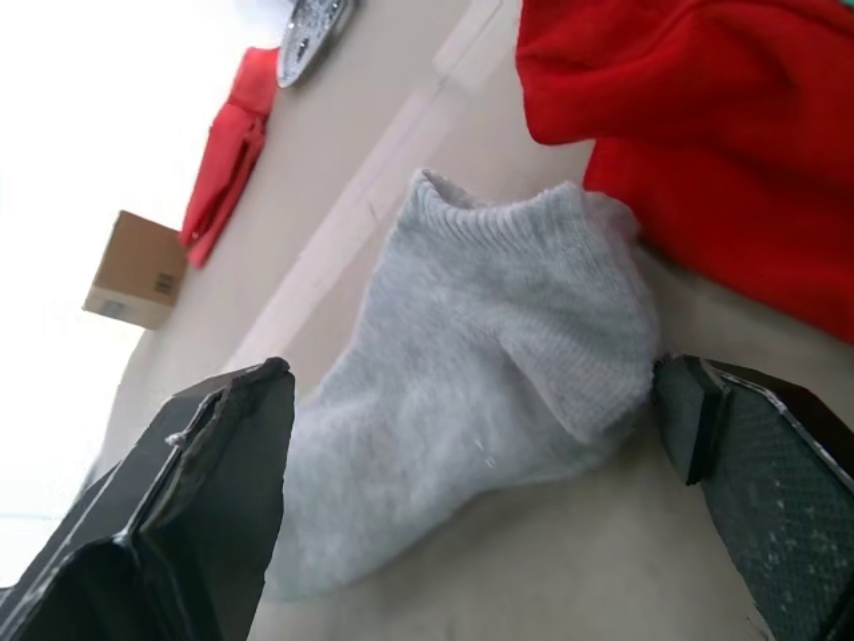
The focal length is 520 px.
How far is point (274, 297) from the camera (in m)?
0.335
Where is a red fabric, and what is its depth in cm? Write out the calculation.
Location: (235, 139)
Endpoints: (198, 265), (263, 49)
Size in the image = sqrt((263 - 198)^2 + (265 - 49)^2) = 226 px
True size ≈ 24.7 cm
Distance = focal length * true size / size in the image = 520 * 24.7 / 226 = 56.8 cm
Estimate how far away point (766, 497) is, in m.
0.070
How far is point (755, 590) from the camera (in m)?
0.072
